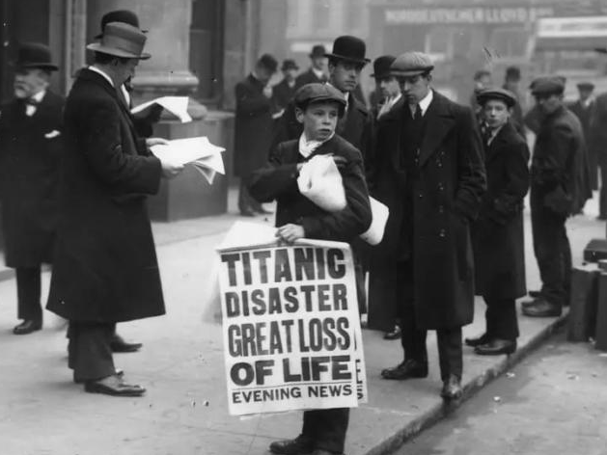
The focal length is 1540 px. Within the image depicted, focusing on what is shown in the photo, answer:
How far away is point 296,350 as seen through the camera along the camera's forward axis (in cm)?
661

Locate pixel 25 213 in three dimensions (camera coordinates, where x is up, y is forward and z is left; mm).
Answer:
(88, 9676, 1749)

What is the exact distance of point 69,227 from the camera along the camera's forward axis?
7905 millimetres

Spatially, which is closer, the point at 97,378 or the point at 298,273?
the point at 298,273

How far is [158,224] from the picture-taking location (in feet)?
53.4

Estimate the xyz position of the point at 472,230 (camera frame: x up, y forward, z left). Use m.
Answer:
(-0.02, 9.88, -1.08)

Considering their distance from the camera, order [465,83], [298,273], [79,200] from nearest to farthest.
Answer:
[298,273]
[79,200]
[465,83]

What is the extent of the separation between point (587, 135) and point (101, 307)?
45.4 ft

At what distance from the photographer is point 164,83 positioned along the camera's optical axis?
1615 cm

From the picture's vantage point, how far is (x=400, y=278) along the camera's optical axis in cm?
865

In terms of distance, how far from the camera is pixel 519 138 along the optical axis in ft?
32.9

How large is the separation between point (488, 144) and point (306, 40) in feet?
202

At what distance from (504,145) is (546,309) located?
1.99m

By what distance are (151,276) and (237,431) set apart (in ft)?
3.35

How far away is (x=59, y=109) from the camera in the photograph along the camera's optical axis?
980cm

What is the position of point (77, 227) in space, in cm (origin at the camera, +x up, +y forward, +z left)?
(0, 789, 116)

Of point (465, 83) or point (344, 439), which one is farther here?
point (465, 83)

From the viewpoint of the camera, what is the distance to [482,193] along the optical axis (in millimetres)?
8330

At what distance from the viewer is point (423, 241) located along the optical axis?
8367 millimetres

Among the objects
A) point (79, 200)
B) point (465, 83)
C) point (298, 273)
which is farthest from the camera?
point (465, 83)

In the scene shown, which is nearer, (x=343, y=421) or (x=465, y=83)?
(x=343, y=421)

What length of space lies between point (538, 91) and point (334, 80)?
2233mm

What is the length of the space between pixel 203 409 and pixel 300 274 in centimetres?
163
